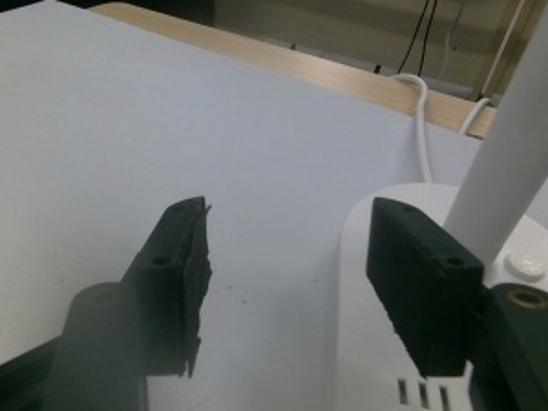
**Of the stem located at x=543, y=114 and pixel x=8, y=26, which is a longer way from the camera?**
Looks like pixel x=8, y=26.

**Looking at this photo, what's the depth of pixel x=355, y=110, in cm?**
That's 31.9 centimetres.

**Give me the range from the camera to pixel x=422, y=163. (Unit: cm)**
Looks like 24.7 centimetres.

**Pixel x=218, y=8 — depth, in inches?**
Approximately 63.2 inches.

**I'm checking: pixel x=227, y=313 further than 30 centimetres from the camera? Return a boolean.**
false

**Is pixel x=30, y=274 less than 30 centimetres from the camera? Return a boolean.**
true

